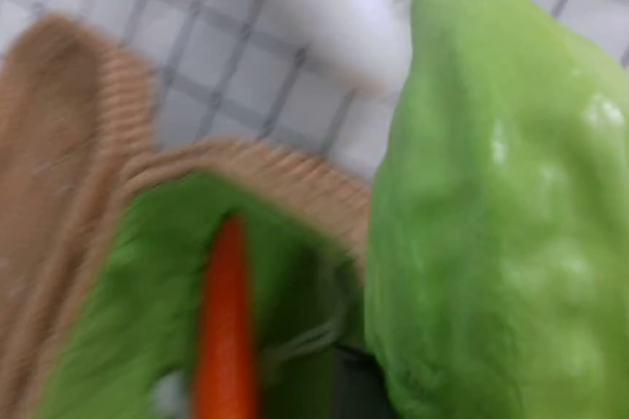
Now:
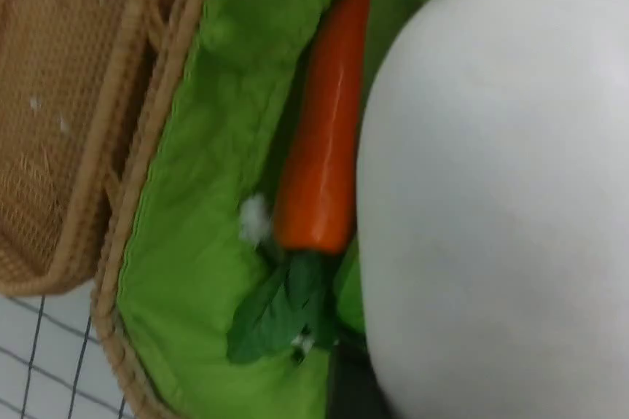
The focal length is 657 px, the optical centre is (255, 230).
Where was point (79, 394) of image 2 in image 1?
out of view
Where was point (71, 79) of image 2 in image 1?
[32, 250]
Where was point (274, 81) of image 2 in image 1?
[189, 282]
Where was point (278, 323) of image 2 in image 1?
out of view
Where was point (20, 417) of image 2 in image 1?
out of view
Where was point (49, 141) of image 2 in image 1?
[7, 296]
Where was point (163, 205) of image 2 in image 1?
[72, 380]
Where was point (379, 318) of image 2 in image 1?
out of view
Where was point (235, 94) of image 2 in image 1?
[150, 292]
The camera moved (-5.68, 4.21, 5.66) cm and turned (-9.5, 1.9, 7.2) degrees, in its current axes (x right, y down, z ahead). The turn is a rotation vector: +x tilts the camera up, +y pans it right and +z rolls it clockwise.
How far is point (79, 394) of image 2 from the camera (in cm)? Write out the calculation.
In image 1: out of view, so can't triangulate
Depth by eye ≈ 47.6 cm
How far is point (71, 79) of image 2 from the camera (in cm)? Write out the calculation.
In image 1: (32, 250)
Lens distortion: small
Corrected for the turn = (32, 250) rotated by (9.5, -1.9, -7.2) degrees = (4, 170)
Disparity in y = 170 - 79 = 91 px
Pixels from centre = 170 - 230 = -60 px
Depth = (focal length * move down - pixels from centre * move ahead) / disparity = (657 * 4.21 - (-60) * 5.66) / 91 = (2765.97 - (-339.6)) / 91 = 3105.57 / 91 = 34.1 cm
